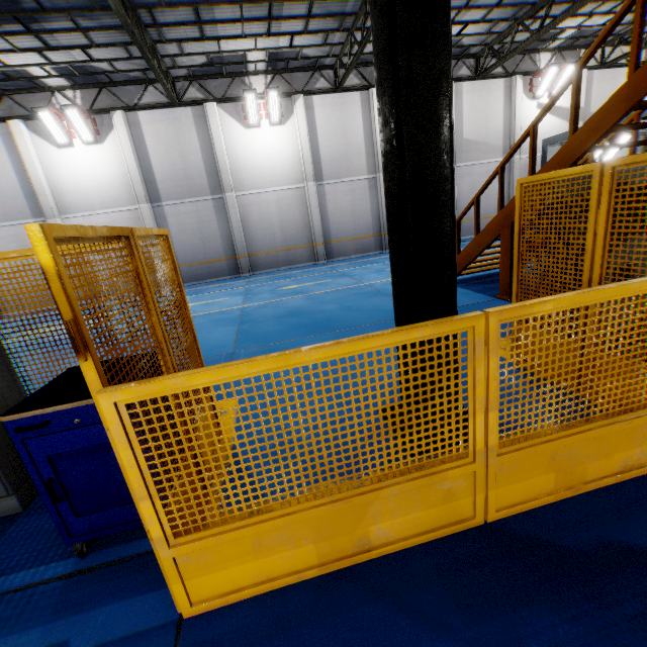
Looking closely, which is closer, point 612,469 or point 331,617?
point 331,617

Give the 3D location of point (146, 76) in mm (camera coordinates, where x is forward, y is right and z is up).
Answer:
(13891, -7618, 10613)

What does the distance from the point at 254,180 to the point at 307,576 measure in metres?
17.0

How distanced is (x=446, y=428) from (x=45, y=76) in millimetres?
19154

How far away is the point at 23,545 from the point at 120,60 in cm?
1639

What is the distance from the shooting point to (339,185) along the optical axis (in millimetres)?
17016

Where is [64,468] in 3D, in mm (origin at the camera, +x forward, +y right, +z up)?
(2195, -1760, -984)

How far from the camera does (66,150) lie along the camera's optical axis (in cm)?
1438

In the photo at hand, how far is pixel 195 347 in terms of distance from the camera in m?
3.43

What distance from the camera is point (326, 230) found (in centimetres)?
1750

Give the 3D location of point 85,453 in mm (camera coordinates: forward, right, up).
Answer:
(2197, -1617, -882)

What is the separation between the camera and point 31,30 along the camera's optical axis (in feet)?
33.7

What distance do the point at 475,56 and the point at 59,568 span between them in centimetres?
2323

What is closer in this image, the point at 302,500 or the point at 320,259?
the point at 302,500

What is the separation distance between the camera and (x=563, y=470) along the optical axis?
2248 millimetres

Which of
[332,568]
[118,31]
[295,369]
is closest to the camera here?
[332,568]

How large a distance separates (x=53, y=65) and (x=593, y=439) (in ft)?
61.6

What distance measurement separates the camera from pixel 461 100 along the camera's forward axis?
56.0ft

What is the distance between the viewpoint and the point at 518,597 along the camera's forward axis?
177 centimetres

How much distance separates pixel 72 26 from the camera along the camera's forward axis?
34.1ft

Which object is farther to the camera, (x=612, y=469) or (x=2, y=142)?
(x=2, y=142)

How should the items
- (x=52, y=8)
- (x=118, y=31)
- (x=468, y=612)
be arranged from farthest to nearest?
(x=118, y=31) > (x=52, y=8) > (x=468, y=612)

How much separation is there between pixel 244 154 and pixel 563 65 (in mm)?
17051
